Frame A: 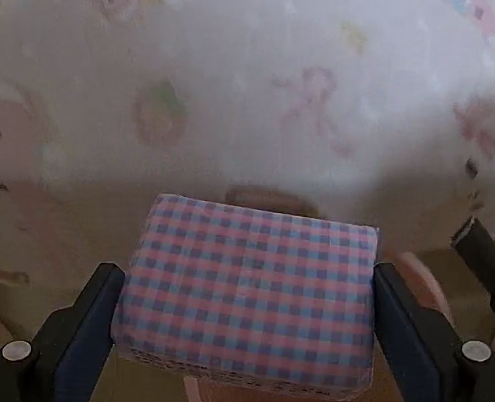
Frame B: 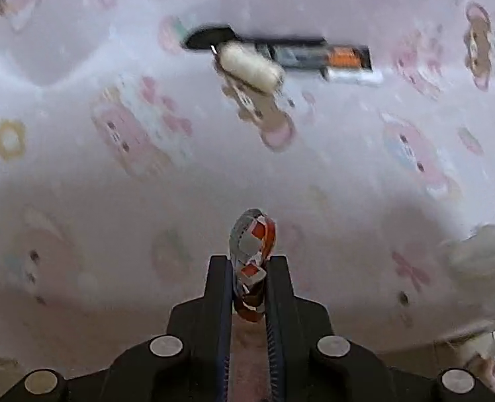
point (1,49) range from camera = 0.229m
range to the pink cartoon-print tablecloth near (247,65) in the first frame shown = 0.168m
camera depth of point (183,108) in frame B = 0.276m
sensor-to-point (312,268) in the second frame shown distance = 0.221m
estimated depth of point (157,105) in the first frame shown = 0.159m
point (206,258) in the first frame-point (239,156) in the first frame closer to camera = point (206,258) in the first frame
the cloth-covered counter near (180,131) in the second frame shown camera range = 0.263m
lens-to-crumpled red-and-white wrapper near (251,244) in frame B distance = 0.125m
